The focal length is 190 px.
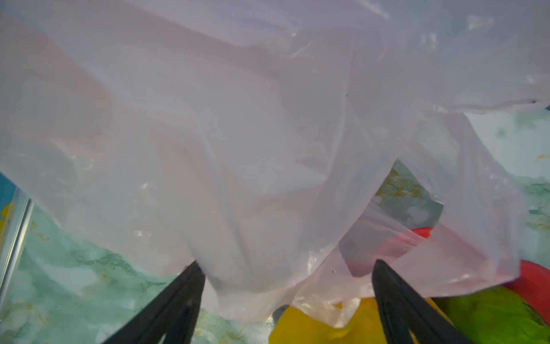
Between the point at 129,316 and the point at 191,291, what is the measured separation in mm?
192

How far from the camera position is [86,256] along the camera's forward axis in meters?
0.19

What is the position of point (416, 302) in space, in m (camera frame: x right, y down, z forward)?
(0.045, 0.045, 0.066)

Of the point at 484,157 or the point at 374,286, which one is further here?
the point at 484,157

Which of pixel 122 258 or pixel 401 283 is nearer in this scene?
pixel 401 283

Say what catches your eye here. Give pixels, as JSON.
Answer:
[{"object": "bag", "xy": [238, 134]}, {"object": "yellow fruit", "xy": [312, 330]}]

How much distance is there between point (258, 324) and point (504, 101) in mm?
321

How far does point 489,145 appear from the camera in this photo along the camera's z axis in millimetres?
192

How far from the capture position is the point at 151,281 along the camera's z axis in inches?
7.65

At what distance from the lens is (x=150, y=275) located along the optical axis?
0.637 feet

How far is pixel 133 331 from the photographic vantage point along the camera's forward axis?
6.0 cm

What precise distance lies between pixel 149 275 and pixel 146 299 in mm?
25

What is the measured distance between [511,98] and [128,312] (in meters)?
0.43

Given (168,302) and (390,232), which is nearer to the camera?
(168,302)

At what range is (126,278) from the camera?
195 millimetres

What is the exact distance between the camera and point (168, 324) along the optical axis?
0.07 m

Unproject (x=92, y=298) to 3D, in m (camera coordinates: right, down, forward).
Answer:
(-0.196, 0.131, 0.197)

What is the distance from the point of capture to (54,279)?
19.6 cm
